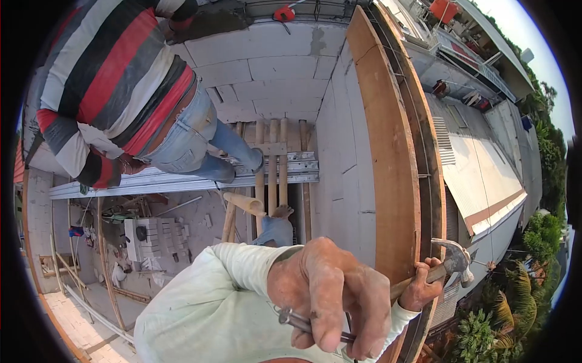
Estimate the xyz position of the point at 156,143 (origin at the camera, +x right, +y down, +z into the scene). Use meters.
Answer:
(-0.444, -0.120, 0.454)

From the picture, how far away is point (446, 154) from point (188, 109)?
19.366 ft

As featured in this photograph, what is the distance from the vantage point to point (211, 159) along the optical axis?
3.360 feet

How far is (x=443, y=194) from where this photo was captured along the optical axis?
341 millimetres

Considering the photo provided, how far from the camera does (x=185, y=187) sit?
57.27 inches

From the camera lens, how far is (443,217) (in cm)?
33.3

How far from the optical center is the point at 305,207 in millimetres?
1495

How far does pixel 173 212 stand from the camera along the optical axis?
2855 mm

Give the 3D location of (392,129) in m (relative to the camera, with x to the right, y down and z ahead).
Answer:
(0.236, -0.130, 0.402)

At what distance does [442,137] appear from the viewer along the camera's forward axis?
386.1 cm

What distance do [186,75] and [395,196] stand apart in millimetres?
704

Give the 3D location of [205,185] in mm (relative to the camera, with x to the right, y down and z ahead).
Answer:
(-765, 27, 1429)

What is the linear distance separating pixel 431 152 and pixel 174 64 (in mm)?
756

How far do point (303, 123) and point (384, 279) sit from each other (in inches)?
62.64

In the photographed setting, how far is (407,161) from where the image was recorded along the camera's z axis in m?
0.35

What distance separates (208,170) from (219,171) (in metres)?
0.11

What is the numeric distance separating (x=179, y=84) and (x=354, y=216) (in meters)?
0.80

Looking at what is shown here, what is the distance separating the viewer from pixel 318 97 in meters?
1.20
